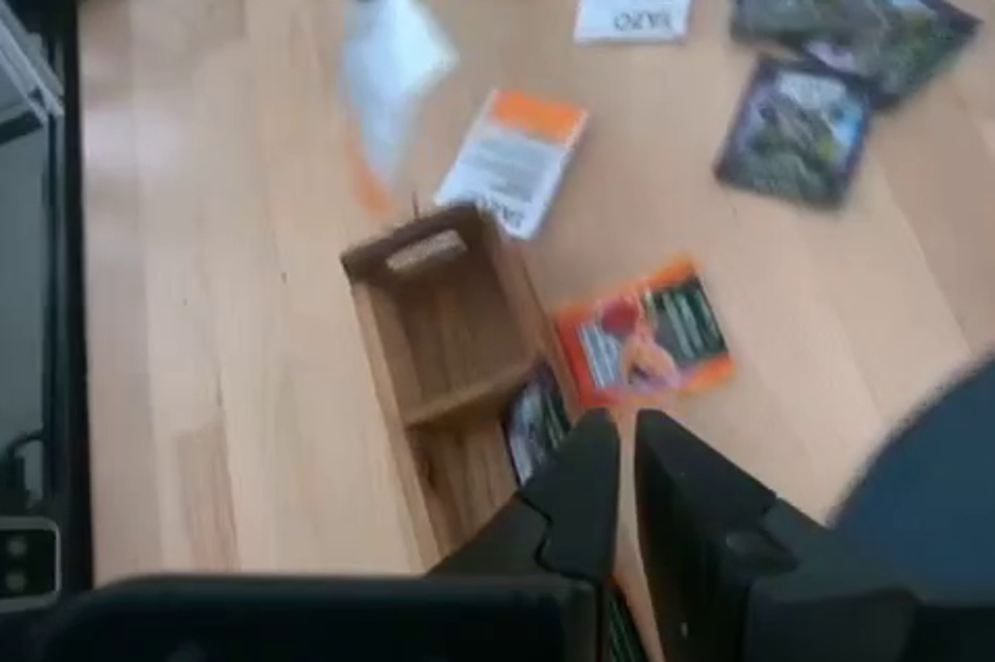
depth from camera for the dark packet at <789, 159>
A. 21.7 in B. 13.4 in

B

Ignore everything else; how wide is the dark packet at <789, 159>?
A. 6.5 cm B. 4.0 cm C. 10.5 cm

A

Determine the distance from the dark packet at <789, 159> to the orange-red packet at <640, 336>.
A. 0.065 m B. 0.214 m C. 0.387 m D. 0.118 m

D

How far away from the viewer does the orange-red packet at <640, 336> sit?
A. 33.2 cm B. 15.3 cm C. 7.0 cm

A

